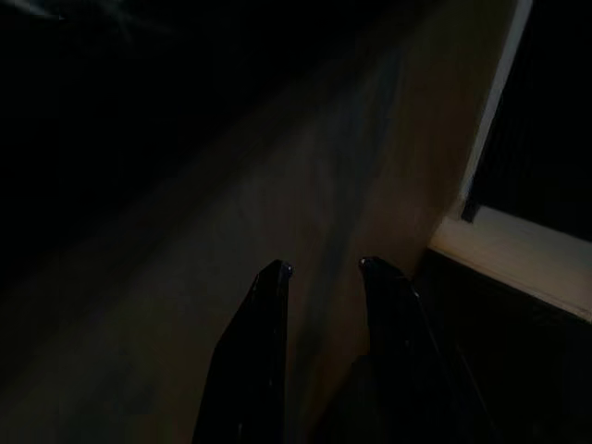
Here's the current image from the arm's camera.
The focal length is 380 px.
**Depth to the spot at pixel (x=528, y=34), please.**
approximately 81.5 cm

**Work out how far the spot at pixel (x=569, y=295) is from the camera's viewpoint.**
approximately 86.9 cm

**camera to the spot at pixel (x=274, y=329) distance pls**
approximately 7.8 cm

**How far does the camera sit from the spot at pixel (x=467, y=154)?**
approximately 86.8 cm

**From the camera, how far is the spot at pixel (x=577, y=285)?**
approximately 87.7 cm

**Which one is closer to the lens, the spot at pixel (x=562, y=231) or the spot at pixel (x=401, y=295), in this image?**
the spot at pixel (x=401, y=295)

